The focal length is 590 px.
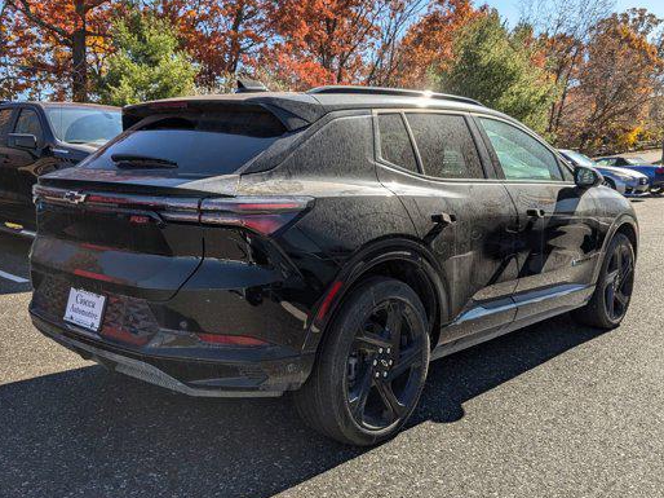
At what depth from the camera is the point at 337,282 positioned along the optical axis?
2562mm

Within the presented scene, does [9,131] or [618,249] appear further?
[9,131]

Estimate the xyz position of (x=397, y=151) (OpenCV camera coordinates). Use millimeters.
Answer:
(343, -510, 3083)

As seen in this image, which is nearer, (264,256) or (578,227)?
(264,256)

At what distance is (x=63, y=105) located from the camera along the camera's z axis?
7.36m

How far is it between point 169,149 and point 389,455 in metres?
1.80

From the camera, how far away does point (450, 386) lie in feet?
12.0

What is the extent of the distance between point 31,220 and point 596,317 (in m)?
6.14

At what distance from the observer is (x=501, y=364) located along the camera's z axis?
4.06m

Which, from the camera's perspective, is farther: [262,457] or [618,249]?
[618,249]

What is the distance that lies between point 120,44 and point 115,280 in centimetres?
1593

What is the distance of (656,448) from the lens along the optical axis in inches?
116

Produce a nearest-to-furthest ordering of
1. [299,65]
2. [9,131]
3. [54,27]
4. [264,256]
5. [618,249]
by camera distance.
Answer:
[264,256] → [618,249] → [9,131] → [54,27] → [299,65]

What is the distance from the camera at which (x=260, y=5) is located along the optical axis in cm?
2200

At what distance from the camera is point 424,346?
3.07 m

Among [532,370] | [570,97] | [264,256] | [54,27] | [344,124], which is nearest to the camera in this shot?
[264,256]

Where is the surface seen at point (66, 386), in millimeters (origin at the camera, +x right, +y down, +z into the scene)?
(-1577, 813, 3470)

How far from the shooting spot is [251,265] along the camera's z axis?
238 cm

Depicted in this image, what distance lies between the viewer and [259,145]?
2645 millimetres

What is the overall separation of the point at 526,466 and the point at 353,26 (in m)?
27.7

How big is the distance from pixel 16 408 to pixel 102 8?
19.7 metres

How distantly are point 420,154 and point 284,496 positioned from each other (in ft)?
6.04

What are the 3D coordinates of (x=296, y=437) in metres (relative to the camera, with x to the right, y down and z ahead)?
(-0.18, 0.94, 2.95)
